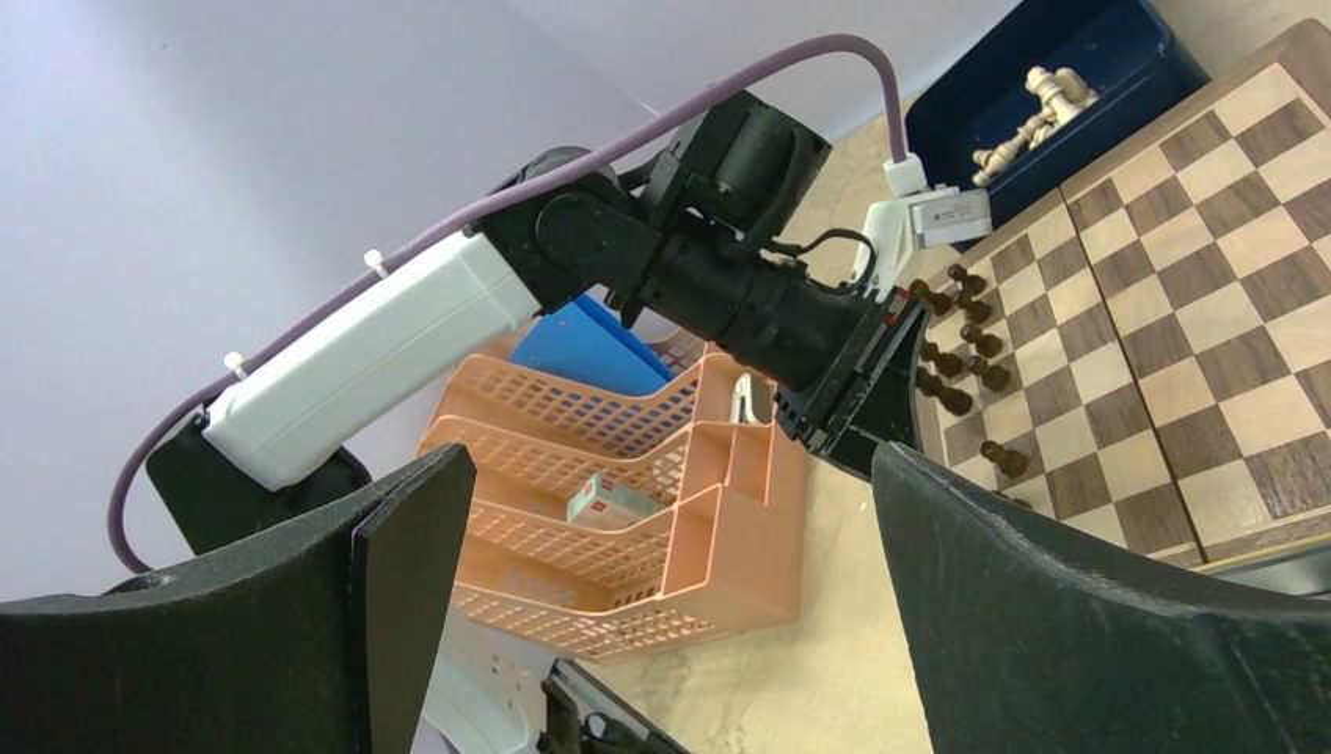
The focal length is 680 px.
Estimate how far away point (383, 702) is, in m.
0.105
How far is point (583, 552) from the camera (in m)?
0.714
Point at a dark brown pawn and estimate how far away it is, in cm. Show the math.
Pixel: (1010, 462)
Opposite edges: (981, 443), (1023, 471)
Size in the image = sqrt((1023 - 981)^2 + (471 - 443)^2) = 50 px
Physical size ≈ 2.8 cm
Distance = focal length * physical size / size in the image = 680 * 2.8 / 50 = 38.1 cm
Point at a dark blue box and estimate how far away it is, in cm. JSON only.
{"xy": [1107, 38], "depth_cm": 52.0}
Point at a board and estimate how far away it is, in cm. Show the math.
Pixel: (1064, 415)
Opposite edges: (940, 452), (1131, 377)
Size in the image = sqrt((1131 - 940)^2 + (452 - 377)^2) = 205 px
Physical size ≈ 11.9 cm
Distance = focal length * physical size / size in the image = 680 * 11.9 / 205 = 39.5 cm
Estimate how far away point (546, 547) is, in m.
0.716
